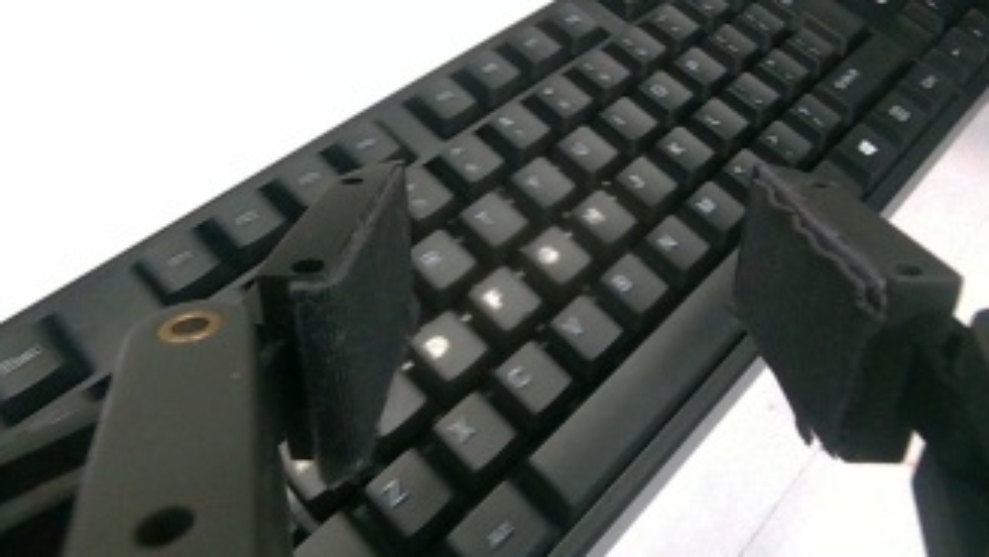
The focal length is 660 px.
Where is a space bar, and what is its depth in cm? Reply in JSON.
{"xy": [588, 449], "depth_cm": 14.8}
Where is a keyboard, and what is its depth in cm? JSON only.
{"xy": [802, 40], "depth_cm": 23.0}
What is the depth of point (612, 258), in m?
0.178
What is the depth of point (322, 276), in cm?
7.8
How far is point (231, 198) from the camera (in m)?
0.169
